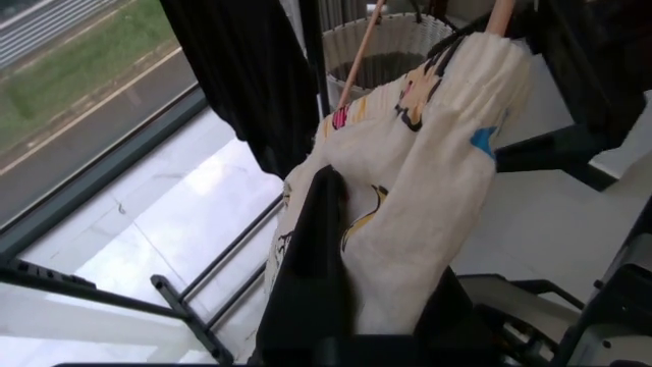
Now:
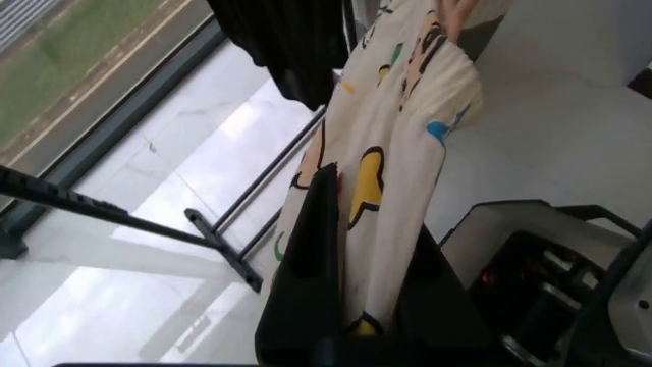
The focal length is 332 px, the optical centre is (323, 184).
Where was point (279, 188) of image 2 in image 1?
[252, 255]
